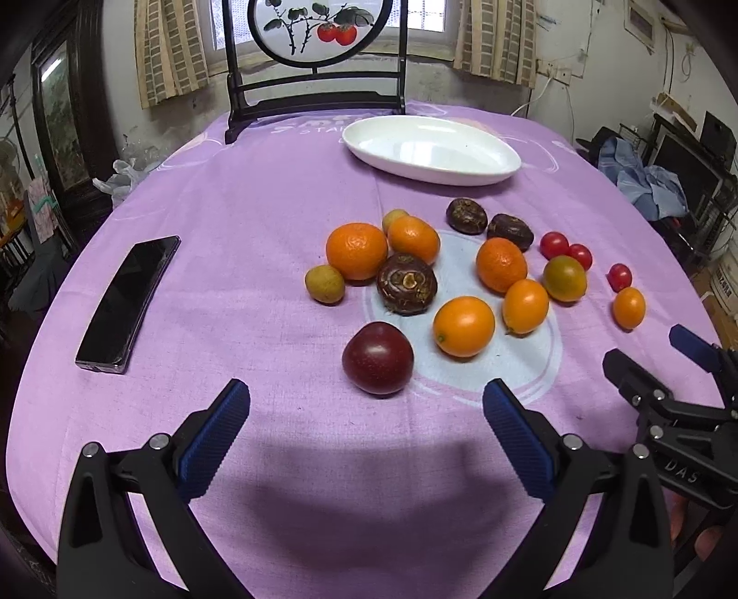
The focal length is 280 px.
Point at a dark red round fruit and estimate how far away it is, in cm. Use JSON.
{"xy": [377, 358], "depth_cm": 14.1}
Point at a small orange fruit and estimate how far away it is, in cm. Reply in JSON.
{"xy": [465, 321], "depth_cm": 15.6}
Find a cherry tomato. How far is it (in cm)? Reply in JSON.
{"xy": [554, 244], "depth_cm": 22.4}
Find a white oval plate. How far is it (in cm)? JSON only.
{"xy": [421, 148], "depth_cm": 38.1}
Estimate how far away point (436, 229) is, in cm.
25.7
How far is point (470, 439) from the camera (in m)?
0.139
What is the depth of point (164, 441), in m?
0.062
